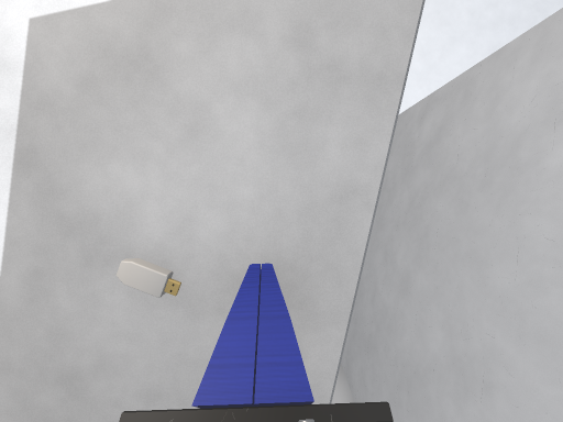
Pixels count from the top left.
Could you check if the plug seen at (x=147, y=277) is closer to the camera than 30 centimeters?
=> yes
Is the point at (x=368, y=157) more in the foreground than the point at (x=395, y=181)?
=> yes
farther from camera: the point at (x=129, y=217) or the point at (x=408, y=252)?
=> the point at (x=408, y=252)
